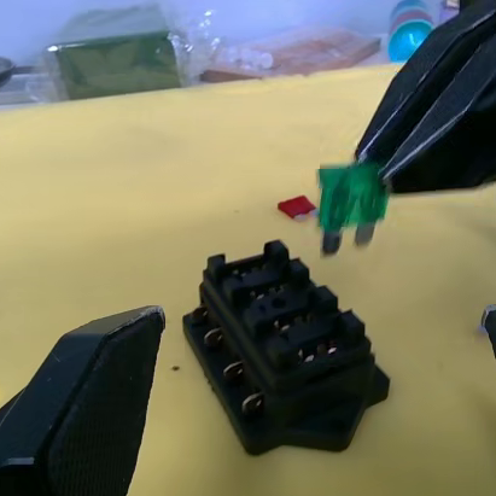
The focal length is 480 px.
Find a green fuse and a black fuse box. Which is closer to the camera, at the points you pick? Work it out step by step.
Green fuse: at (355, 194), depth ≈ 9.4 cm
Black fuse box: at (287, 360), depth ≈ 13.5 cm
Comparison: 9.4 < 13.5
Answer: green fuse
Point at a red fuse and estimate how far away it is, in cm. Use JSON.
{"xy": [298, 206], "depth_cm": 26.5}
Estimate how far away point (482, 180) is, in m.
0.095
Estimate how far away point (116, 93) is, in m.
0.454
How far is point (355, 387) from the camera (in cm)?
14.6
